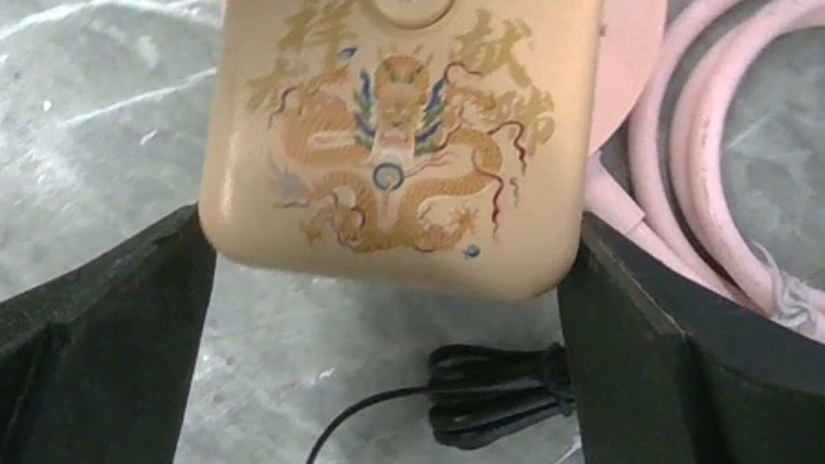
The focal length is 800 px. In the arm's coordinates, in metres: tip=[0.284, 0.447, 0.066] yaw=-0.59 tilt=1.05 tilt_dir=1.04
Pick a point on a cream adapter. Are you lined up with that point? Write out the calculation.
Cream adapter: at (395, 105)
Where the gripper would land if it went straight down: (385, 228)
Error right in the picture ~ 0.007 m
Error up in the picture ~ 0.015 m
Picture right, in the arm's axes = (cos(yaw), sin(yaw)) = (cos(-0.59), sin(-0.59)) = (0.831, -0.556)
Picture up, in the arm's axes = (-sin(yaw), cos(yaw)) = (0.556, 0.831)
Move = error right * picture right + error up * picture up = 0.007 * (0.831, -0.556) + 0.015 * (0.556, 0.831) = (0.014, 0.009) m
Goal = tip + move = (0.284, 0.447) + (0.014, 0.009) = (0.298, 0.456) m
Length of the move = sqrt(0.014**2 + 0.009**2) = 0.017 m
Lined up (within 0.02 m)? 0.017 < 0.02, so yes
